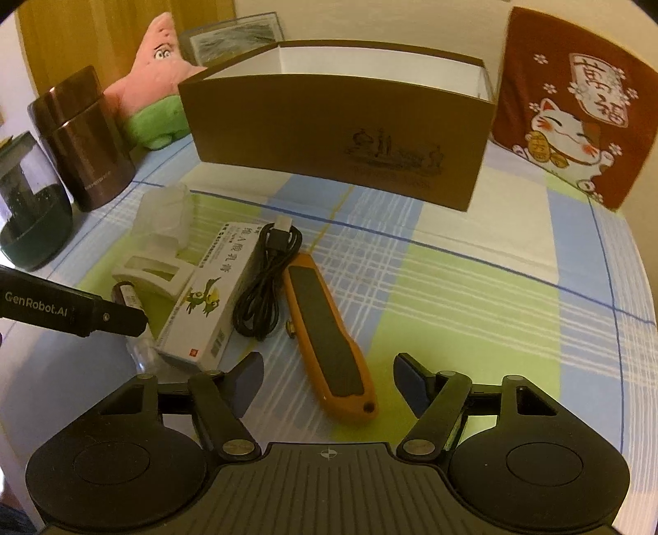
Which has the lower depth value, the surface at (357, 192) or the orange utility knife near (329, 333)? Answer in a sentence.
Between the surface at (357, 192) and the orange utility knife near (329, 333), the one closer to the camera is the orange utility knife near (329, 333).
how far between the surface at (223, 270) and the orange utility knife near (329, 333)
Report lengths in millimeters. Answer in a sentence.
The real-world distance between the surface at (223, 270) and the orange utility knife near (329, 333) is approximately 90 millimeters.
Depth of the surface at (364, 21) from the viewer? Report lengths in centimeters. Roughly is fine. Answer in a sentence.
Measured from the camera, the surface at (364, 21) is 45 centimeters away.
